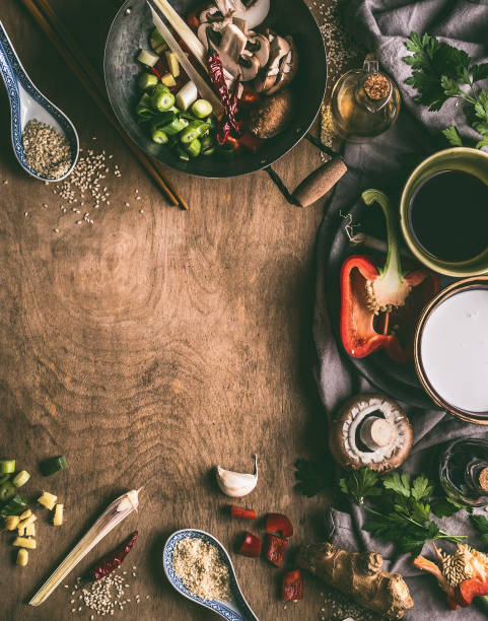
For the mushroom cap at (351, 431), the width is 2.2 inches.
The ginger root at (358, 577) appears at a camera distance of 20.0 inches.
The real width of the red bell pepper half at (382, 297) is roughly 2.3 inches.
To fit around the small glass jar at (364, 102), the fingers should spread 1.8 inches.
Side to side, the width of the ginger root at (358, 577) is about 1.3 inches.
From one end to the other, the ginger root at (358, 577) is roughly 3.3 inches.
